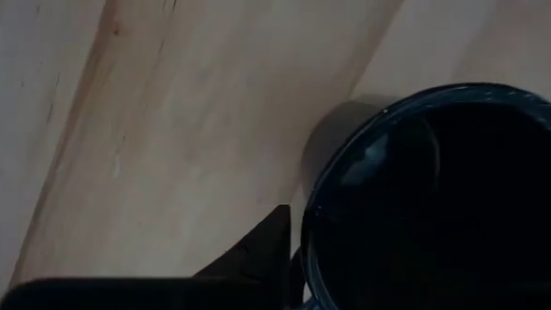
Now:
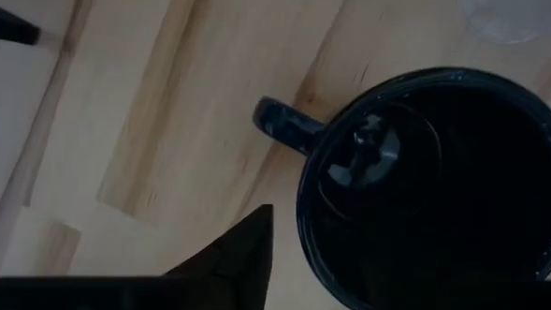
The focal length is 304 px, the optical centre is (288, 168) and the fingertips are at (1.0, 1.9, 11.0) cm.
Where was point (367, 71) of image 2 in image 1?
[177, 0]
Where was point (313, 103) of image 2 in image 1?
[120, 35]
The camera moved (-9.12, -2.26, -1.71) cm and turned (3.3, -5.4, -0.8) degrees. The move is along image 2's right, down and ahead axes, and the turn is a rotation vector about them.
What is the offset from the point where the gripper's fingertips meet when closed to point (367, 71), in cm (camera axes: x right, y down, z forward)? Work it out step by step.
Match in image 1: (177, 0)
Lens distortion: small
With the camera's turn undone = (177, 0) rotated by (-3.3, 5.4, 0.8) degrees = (213, 25)
Disparity in x = 213 - 367 = -154 px
Pixels from centre = 213 - 288 = -75 px
Depth = (focal length * move right - pixels from centre * move ahead) / disparity = (304 * (-9.12) - (-75) * (-1.71)) / (-154) = (-2772.48 - 128.25) / (-154) = -2900.73 / (-154) = 18.8 cm
Right of the camera = (x - centre x) * depth / focal length = (367 - 288) * 18.8 / 304 = 4.9 cm
Down from the camera = (y - centre y) * depth / focal length = (71 - 168) * 18.8 / 304 = -6.0 cm
Offset = (right, down, depth) - fingertips = (4.9, -6.0, 18.8) - (1.0, 1.9, 11.0) = (3.9, -7.9, 7.8) cm
Would closing now pinch that exact spot? no
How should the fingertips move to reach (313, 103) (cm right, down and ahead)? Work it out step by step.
Match in image 1: (120, 35)
Lens distortion: small
With the camera's turn undone = (120, 35) rotated by (-3.3, 5.4, 0.8) degrees = (160, 59)
Disparity in x = 160 - 313 = -153 px
Pixels from centre = 160 - 288 = -128 px
Depth = (focal length * move right - pixels from centre * move ahead) / disparity = (304 * (-9.12) - (-128) * (-1.71)) / (-153) = (-2772.48 - 218.88) / (-153) = -2991.36 / (-153) = 19.6 cm
Right of the camera = (x - centre x) * depth / focal length = (313 - 288) * 19.6 / 304 = 1.6 cm
Down from the camera = (y - centre y) * depth / focal length = (103 - 168) * 19.6 / 304 = -4.2 cm
Offset = (right, down, depth) - fingertips = (1.6, -4.2, 19.6) - (1.0, 1.9, 11.0) = (0.6, -6.1, 8.6) cm
Would closing now pinch that exact spot? no
